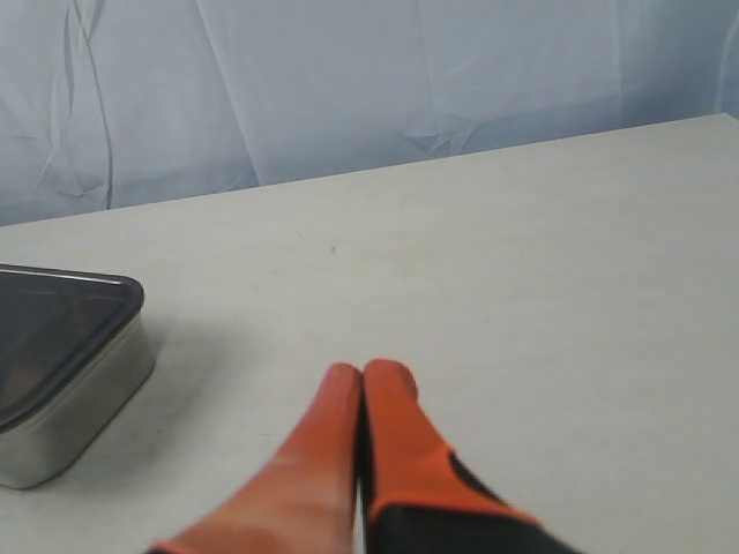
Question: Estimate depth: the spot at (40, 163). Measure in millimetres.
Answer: 768

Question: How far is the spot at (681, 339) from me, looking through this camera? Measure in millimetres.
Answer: 364

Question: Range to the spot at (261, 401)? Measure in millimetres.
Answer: 381

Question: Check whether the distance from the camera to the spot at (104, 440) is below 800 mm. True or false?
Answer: true

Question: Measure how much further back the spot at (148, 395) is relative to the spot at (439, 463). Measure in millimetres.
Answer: 326

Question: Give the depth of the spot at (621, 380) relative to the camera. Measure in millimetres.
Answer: 344

